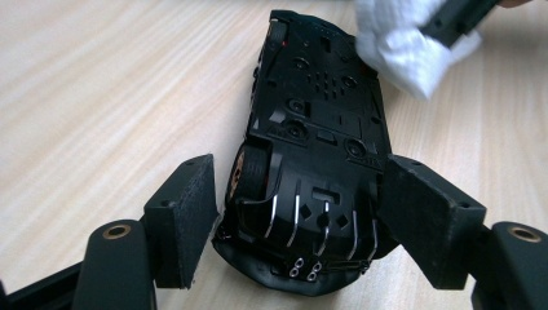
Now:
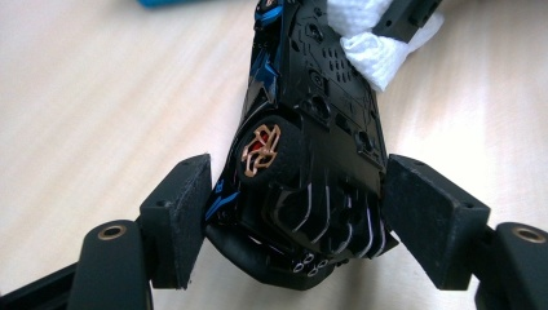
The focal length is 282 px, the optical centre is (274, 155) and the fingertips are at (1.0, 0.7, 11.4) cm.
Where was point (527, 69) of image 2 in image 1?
[515, 110]
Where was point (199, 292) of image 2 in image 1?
[204, 294]
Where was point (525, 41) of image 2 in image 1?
[511, 88]
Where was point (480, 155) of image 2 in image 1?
[476, 180]
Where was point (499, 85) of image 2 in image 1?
[492, 122]
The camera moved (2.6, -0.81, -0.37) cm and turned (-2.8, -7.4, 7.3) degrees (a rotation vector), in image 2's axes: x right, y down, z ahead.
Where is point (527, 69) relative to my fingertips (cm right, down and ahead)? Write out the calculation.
Match in image 1: (515, 110)
Lens distortion: small
Without the rotation = (515, 110) rotated by (2.8, 7.4, -7.3) degrees = (580, 51)
Disparity in x = 580 - 527 = 53 px
Pixels from centre = 580 - 274 = 306 px
Depth = (focal length * move right - pixels from centre * move ahead) / disparity = (282 * 2.6 - 306 * (-0.37)) / 53 = (733.2 - (-113.22)) / 53 = 846.42 / 53 = 16.0 cm
Right of the camera: about 14.6 cm
Down from the camera: about -5.0 cm
From the fingertips = (right, down, depth) - fingertips = (14.6, -5.0, 16.0) - (1.0, 0.7, 11.4) = (13.6, -5.7, 4.6) cm
Between the fingers? no
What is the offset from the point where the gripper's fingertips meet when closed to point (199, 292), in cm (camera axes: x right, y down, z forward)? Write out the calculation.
Match in image 1: (204, 294)
Lens distortion: small
Without the rotation = (204, 294) rotated by (2.8, 7.4, -7.3) degrees = (259, 280)
Disparity in x = 259 - 199 = 60 px
Pixels from centre = 259 - 274 = -15 px
Depth = (focal length * move right - pixels from centre * move ahead) / disparity = (282 * 2.6 - (-15) * (-0.37)) / 60 = (733.2 - 5.55) / 60 = 727.65 / 60 = 12.1 cm
Right of the camera = (x - centre x) * depth / focal length = (199 - 274) * 12.1 / 282 = -3.2 cm
Down from the camera = (y - centre y) * depth / focal length = (292 - 155) * 12.1 / 282 = 5.9 cm
From the fingertips = (right, down, depth) - fingertips = (-3.2, 5.9, 12.1) - (1.0, 0.7, 11.4) = (-4.2, 5.2, 0.7) cm
Between the fingers? no
